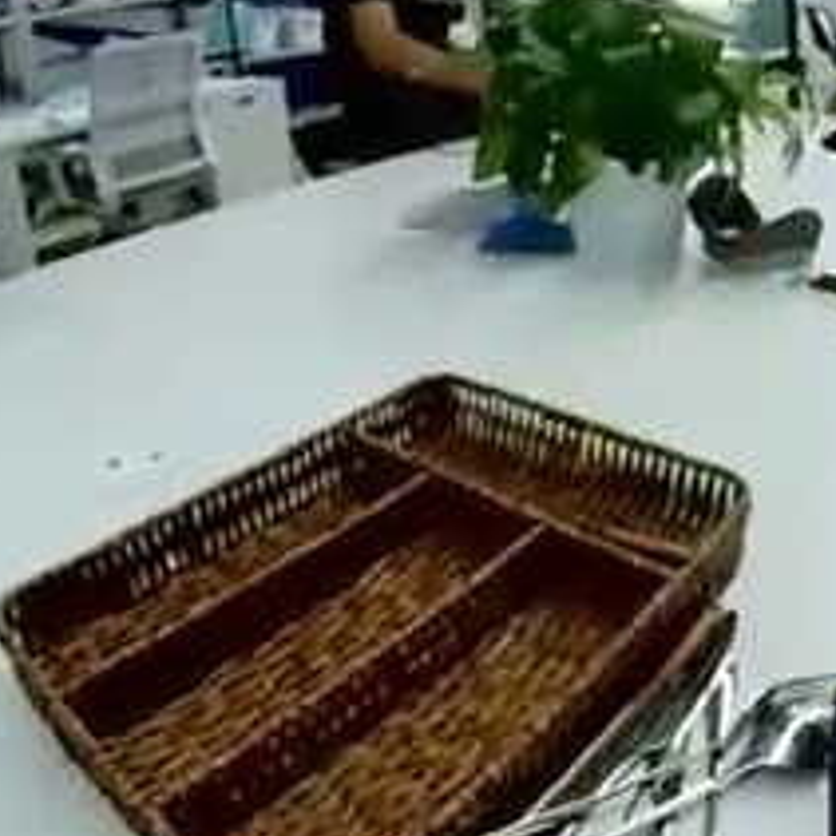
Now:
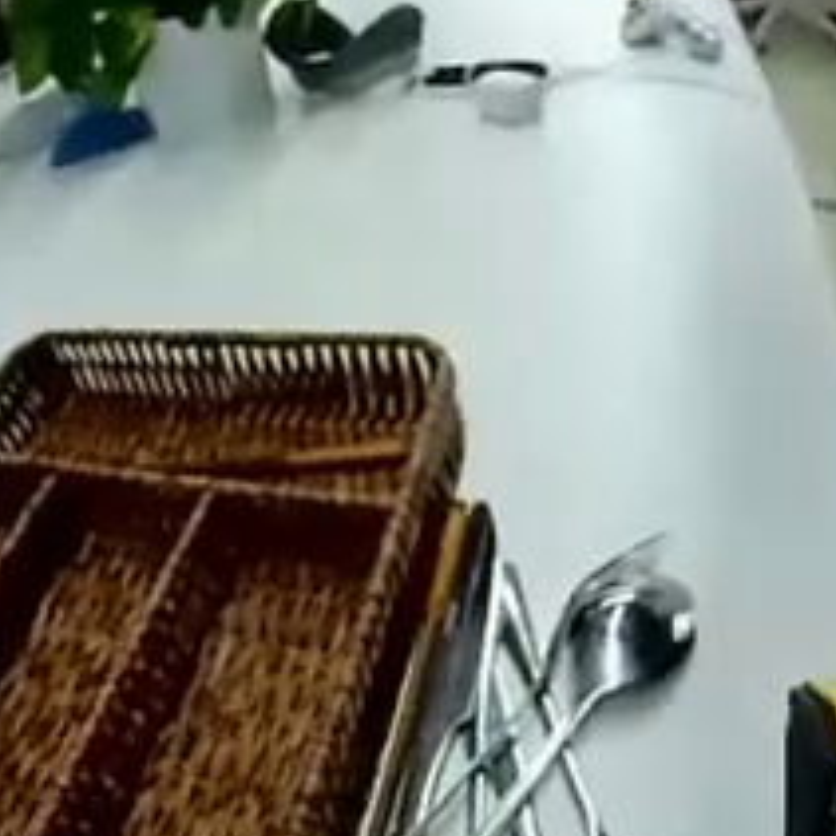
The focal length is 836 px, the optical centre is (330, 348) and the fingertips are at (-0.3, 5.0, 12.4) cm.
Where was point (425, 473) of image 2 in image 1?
[700, 571]
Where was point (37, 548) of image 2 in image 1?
[387, 524]
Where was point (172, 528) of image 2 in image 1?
[497, 547]
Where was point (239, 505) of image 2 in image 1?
[560, 542]
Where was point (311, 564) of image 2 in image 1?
[592, 606]
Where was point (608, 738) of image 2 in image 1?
[753, 798]
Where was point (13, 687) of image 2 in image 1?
[330, 610]
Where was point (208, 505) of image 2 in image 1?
[537, 534]
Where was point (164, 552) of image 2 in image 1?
[484, 561]
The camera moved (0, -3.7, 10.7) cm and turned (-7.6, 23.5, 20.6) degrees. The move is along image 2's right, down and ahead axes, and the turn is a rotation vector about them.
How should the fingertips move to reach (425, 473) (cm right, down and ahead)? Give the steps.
In image 1: (700, 571)
Lens distortion: large, but it mostly cancels out here
With the camera's turn undone = (700, 571) rotated by (7.6, -23.5, -20.6) degrees = (367, 371)
Parallax in y = 371 − 473 = -102 px
Pixels from centre = 371 − 348 = 23 px
Depth = (focal length × move down − pixels from centre × move ahead) ÷ parallax = (836 × (-3.7) − 23 × 10.7) ÷ (-102) = (-3093.2 − 246.1) ÷ (-102) = -3339.3 ÷ (-102) = 32.7 cm
Right of the camera = (x − centre x) × depth ÷ focal length = (425 − 330) × 32.7 ÷ 836 = 3.7 cm
Down from the camera = (y − centre y) × depth ÷ focal length = (473 − 348) × 32.7 ÷ 836 = 4.9 cm
Offset = (right, down, depth) − fingertips = (3.7, 4.9, 32.7) − (-0.3, 5.0, 12.4) = (4.0, -0.1, 20.3) cm
Between the fingers? no
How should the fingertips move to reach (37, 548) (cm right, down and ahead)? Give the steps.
In image 1: (387, 524)
Lens distortion: too large to triangulate
Depth ≈ 35.7 cm
Right of the camera ≈ -13.4 cm
Down from the camera ≈ 9.1 cm
Offset = (right, down, depth) − fingertips = (-13.4, 9.1, 35.7) − (-0.3, 5.0, 12.4) = (-13.1, 4.1, 23.3) cm
Between the fingers? no
